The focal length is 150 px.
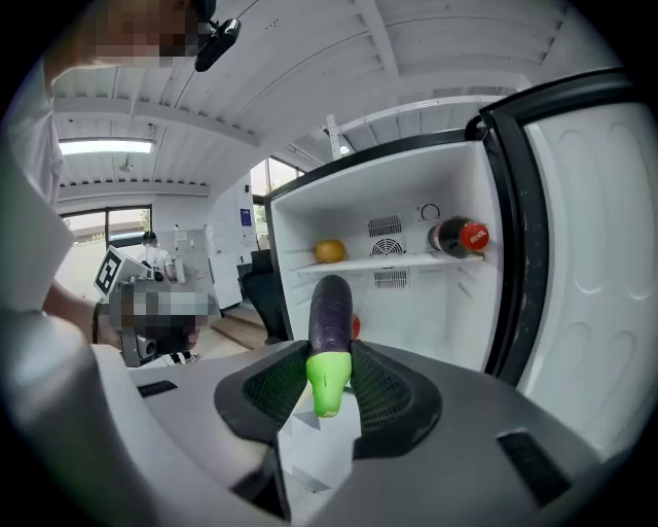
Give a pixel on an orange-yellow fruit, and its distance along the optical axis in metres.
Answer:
(331, 249), 0.373 metres

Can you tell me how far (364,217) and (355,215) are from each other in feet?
0.09

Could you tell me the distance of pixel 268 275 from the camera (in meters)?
1.08

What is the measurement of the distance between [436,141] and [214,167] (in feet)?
11.00

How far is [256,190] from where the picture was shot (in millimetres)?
3980

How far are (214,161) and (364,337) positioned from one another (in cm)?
320.9

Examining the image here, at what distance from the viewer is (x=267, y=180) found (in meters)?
4.31

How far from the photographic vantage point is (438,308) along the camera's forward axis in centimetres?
35.7

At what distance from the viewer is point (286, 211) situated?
0.34 meters

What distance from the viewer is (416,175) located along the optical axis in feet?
0.77

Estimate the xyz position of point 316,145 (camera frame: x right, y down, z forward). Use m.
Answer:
(-0.444, -3.850, 4.356)

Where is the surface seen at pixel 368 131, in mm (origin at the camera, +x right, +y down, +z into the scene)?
(254, -864, 819)

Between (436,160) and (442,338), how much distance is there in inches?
17.04

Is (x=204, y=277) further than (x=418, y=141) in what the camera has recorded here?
Yes

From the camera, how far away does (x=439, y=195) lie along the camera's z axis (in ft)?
1.02

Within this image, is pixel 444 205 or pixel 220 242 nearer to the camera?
pixel 444 205

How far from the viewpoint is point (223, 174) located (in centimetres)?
233.8

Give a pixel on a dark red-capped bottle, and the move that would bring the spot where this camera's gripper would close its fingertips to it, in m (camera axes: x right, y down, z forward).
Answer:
[458, 235], offset (0.168, -0.089, 0.055)

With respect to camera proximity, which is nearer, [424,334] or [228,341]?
[424,334]
